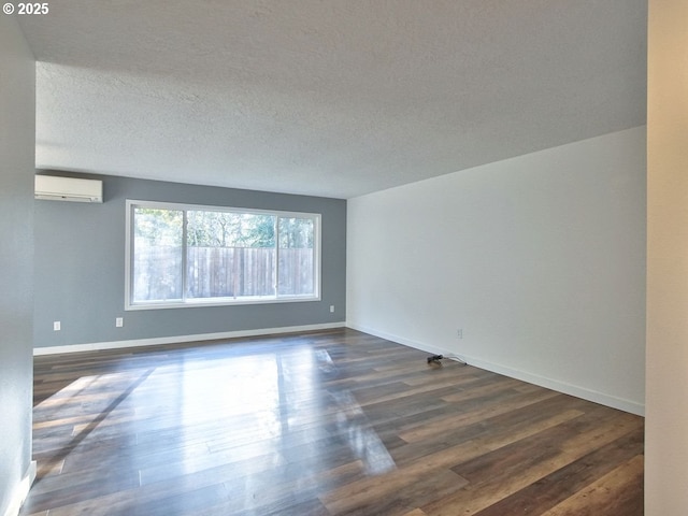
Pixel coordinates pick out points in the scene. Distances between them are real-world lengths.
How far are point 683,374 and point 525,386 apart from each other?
2.75 meters

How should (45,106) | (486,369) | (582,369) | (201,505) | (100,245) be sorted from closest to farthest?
1. (201,505)
2. (45,106)
3. (582,369)
4. (486,369)
5. (100,245)

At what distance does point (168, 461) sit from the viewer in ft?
7.30

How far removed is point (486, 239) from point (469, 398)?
6.07 feet

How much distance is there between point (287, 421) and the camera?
278 centimetres

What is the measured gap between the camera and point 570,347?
3.40 meters

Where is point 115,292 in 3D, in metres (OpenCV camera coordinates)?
(-3.22, 0.49, 5.03)

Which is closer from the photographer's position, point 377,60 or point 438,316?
point 377,60

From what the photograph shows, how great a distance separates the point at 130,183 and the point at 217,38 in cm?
408

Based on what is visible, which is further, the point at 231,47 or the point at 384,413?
the point at 384,413

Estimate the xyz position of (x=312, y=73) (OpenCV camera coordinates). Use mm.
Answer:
(-193, -1121, 2170)

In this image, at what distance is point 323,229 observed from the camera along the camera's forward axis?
664 centimetres

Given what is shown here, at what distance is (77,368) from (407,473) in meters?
3.96

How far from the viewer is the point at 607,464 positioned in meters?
2.21

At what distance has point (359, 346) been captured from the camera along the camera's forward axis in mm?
5227

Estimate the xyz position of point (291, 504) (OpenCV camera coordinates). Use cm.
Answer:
(-27, 127, 183)

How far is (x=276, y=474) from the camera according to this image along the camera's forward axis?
82.4 inches

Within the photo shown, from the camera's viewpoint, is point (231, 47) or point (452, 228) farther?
point (452, 228)

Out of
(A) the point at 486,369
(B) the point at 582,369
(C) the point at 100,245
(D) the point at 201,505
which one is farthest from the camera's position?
(C) the point at 100,245

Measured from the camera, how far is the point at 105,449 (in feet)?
7.73

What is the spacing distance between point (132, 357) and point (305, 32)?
4.44 meters

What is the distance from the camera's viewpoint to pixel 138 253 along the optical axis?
17.2ft

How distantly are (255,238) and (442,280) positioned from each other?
10.5 ft
